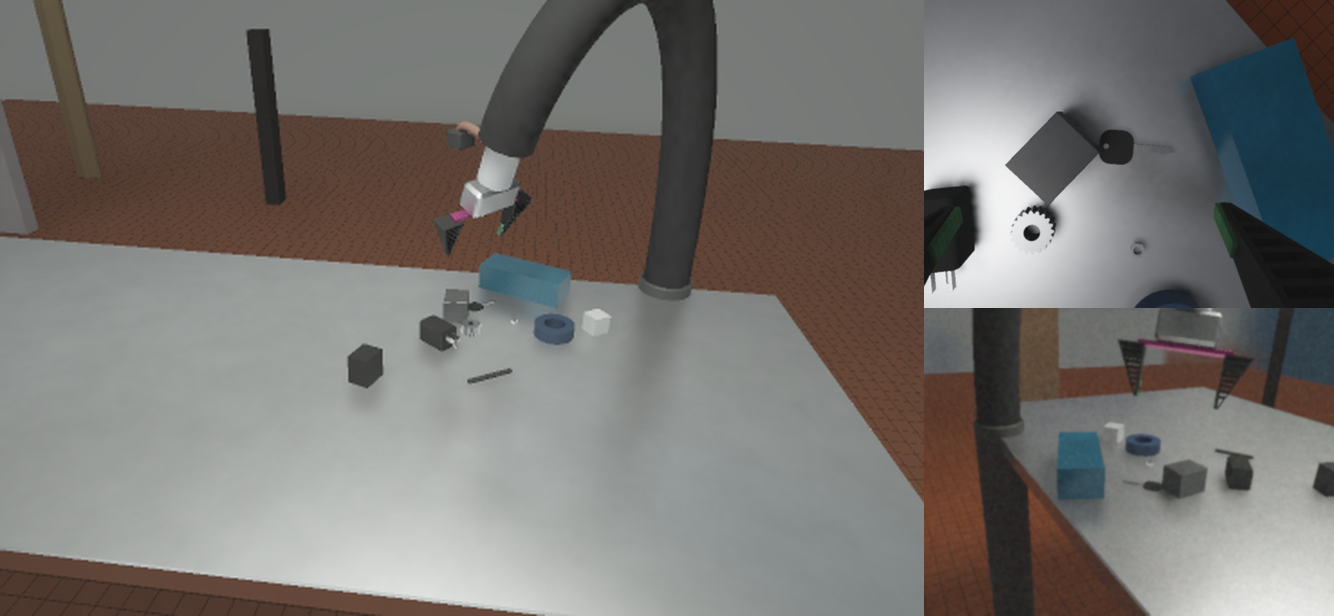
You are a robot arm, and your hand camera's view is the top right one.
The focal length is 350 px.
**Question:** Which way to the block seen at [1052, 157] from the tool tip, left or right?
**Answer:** left

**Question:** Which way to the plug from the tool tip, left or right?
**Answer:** left

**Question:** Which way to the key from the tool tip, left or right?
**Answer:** right

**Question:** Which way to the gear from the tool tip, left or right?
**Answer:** left

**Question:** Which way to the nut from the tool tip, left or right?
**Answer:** right

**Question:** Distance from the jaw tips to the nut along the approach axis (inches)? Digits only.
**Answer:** 3.5

